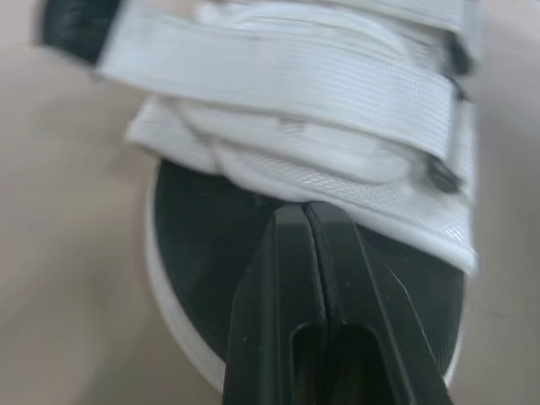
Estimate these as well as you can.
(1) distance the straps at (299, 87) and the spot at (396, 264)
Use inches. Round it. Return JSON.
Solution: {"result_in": 2}
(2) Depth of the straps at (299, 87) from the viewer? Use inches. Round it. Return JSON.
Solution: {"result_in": 4}
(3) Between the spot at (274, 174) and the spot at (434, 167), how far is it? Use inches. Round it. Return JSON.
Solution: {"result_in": 2}
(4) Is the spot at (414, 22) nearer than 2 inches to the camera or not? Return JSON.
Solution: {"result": false}
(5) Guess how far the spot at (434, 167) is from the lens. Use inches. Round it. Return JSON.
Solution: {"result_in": 4}
